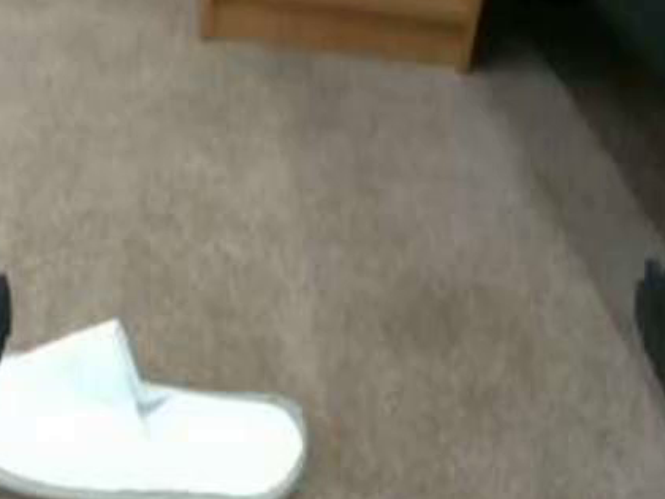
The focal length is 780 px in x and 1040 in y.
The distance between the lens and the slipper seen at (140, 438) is 557 millimeters.
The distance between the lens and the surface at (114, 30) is 1081 millimeters.
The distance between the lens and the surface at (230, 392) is 649 millimeters.
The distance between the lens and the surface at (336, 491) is 597 millimeters.
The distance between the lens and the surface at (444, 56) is 1186 millimeters.
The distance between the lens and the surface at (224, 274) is 756 millimeters.
